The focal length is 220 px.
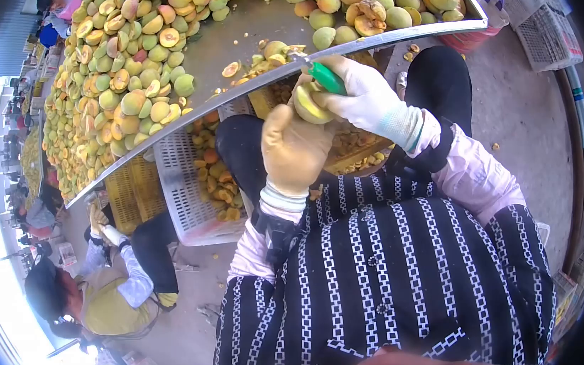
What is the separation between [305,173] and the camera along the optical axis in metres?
0.290

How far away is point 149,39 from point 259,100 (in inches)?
15.27

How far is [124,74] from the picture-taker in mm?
401

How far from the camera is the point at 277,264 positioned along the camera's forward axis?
0.296 metres

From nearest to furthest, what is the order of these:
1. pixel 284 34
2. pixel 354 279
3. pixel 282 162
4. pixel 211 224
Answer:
pixel 354 279
pixel 282 162
pixel 284 34
pixel 211 224

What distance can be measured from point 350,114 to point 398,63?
0.705 metres

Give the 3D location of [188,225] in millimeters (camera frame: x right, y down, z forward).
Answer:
(-410, 175, 786)

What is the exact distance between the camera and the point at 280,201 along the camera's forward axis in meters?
0.299

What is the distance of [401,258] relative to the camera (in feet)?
0.644

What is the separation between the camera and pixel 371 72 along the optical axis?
8.34 inches

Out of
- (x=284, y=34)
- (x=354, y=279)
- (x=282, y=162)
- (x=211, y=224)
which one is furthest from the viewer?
(x=211, y=224)

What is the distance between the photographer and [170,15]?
38.1 centimetres

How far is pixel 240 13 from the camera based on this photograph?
0.431 m

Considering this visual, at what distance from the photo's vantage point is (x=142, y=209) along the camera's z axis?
833mm

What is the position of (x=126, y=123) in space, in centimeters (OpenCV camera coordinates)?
(-45.8, -16.0, 45.7)

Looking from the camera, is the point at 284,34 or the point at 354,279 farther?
the point at 284,34

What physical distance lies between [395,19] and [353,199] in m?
0.353

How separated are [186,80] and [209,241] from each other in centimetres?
52.7

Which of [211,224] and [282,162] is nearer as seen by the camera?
[282,162]

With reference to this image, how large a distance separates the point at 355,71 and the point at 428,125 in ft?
0.327

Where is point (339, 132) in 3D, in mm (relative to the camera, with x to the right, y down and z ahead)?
(159, -167, 703)

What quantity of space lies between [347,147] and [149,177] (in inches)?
36.47
